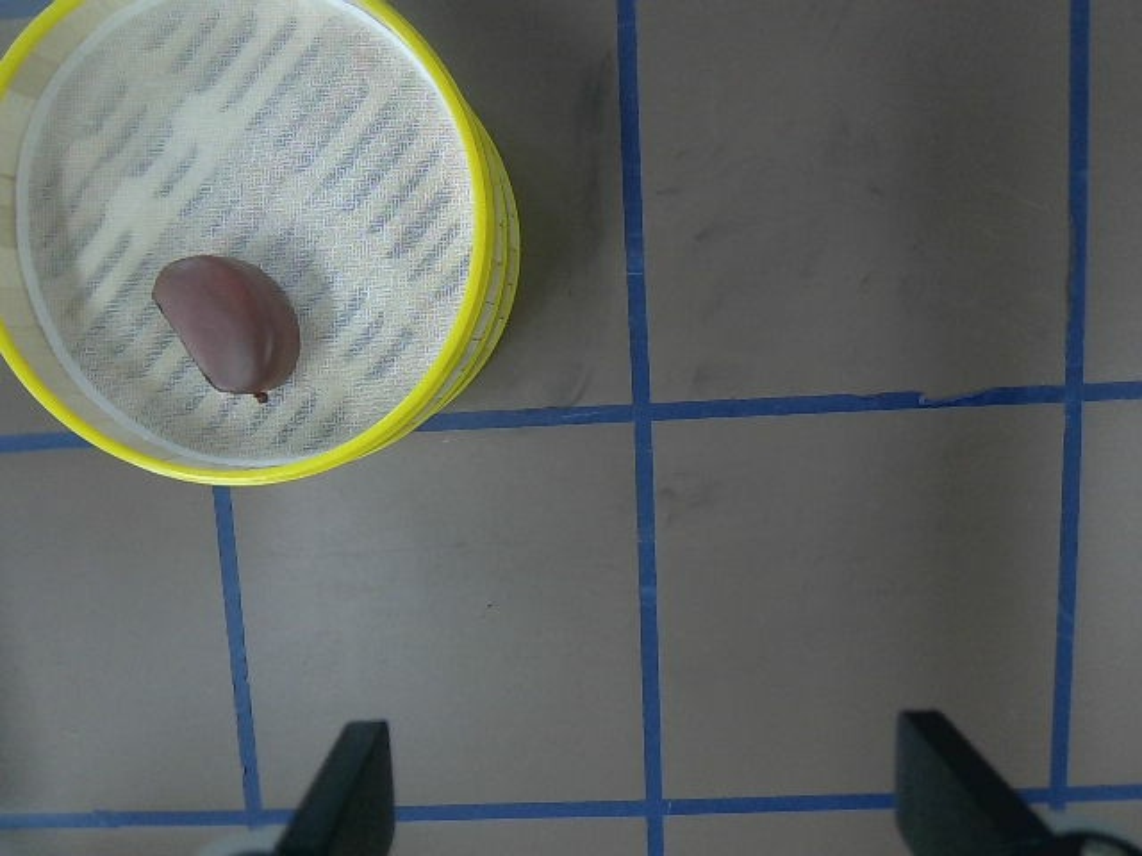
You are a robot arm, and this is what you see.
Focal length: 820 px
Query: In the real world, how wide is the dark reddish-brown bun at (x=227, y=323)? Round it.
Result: Somewhere near 5cm.
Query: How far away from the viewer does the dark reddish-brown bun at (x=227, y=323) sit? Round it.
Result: About 35cm.
